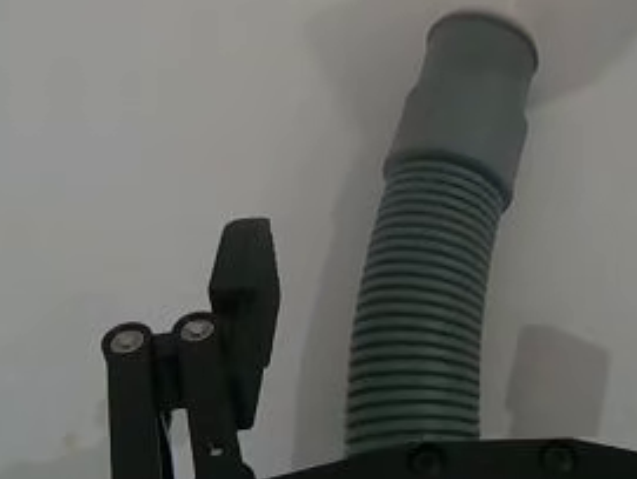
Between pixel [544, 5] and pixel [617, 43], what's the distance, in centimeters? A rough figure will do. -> 2 cm
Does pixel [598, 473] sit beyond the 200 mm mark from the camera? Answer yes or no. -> no
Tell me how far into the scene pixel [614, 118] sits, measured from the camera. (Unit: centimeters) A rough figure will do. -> 18 cm
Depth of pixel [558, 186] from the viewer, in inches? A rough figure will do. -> 7 in
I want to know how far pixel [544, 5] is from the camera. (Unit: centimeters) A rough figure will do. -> 19 cm
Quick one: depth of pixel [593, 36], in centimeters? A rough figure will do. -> 19 cm
